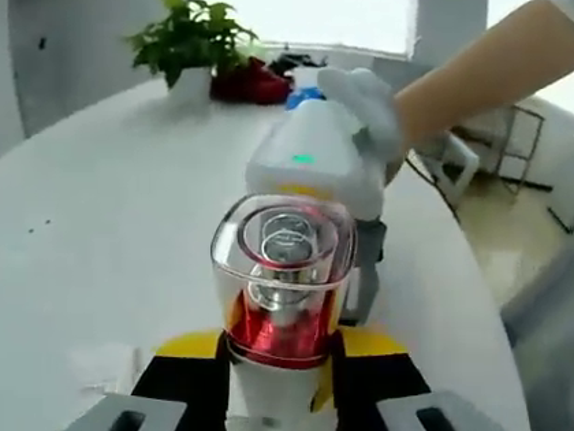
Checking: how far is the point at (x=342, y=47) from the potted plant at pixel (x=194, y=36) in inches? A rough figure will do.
61 inches

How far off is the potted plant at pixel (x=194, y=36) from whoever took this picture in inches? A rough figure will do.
26 inches

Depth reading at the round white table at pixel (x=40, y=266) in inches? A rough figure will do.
10 inches

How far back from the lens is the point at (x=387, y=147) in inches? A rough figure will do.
5 inches

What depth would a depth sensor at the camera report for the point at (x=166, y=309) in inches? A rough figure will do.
9 inches

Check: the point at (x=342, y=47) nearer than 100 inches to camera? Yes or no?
yes

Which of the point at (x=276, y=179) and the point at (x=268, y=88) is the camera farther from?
the point at (x=268, y=88)

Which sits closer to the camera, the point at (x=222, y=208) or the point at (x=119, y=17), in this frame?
the point at (x=222, y=208)

